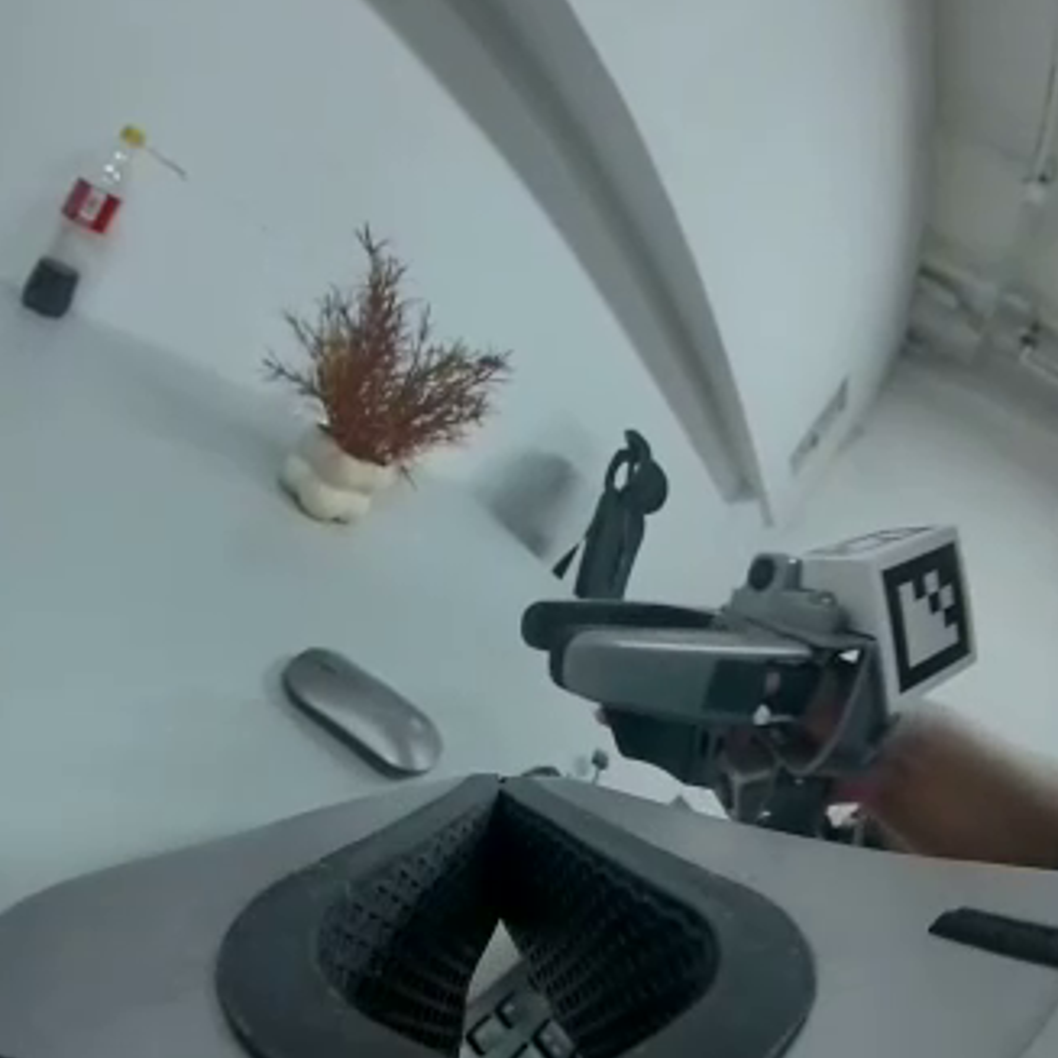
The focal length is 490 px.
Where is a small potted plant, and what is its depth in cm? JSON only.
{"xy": [386, 389], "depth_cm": 45.8}
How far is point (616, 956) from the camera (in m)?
0.062
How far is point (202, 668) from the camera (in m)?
0.237
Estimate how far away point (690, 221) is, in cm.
82.1
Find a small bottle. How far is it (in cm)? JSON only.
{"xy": [92, 208], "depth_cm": 39.1}
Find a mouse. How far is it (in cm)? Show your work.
Location: (357, 706)
Edge pixels: (296, 660), (431, 765)
Apparent size = √((431 - 296)² + (765 - 660)²) = 171 px
Real size ≈ 10.1 cm
Distance = focal length · real size / apparent size = 490 · 10.1 / 171 = 28.9 cm
